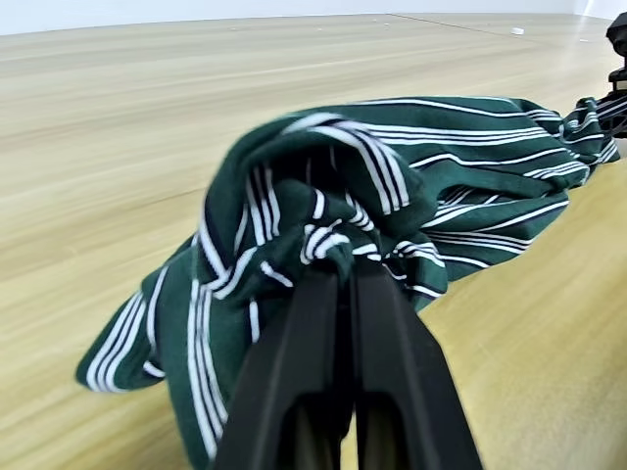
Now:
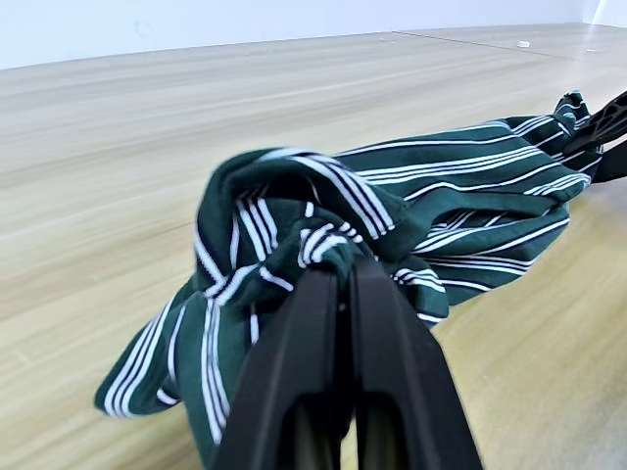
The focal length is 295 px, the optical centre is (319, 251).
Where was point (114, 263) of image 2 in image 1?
[93, 235]
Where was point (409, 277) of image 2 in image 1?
[409, 249]
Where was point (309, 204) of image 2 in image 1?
moved
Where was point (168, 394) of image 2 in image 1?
[156, 366]
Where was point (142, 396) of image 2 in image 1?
[128, 369]
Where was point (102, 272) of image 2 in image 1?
[80, 244]
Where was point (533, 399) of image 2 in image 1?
[533, 372]
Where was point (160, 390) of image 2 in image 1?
[147, 362]
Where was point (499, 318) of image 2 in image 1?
[498, 294]
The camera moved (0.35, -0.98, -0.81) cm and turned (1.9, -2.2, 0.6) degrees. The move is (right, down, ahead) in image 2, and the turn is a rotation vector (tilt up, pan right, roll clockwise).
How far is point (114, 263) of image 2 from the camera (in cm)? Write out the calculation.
In image 1: (93, 235)
Lens distortion: small
Without the rotation = (93, 235) rotated by (-1.9, 2.2, -0.6) degrees = (111, 247)
Parallax in y = 247 - 263 = -16 px
Pixels from centre = 247 - 251 = -4 px
Depth = (focal length × move down - pixels from centre × move ahead) / parallax = (295 × (-0.98) - (-4) × (-0.81)) / (-16) = (-289.1 - 3.24) / (-16) = -292.34 / (-16) = 18.3 cm
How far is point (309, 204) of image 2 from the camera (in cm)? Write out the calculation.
In image 1: it moved, so can't triangulate
Estimated depth ≈ 9.8 cm
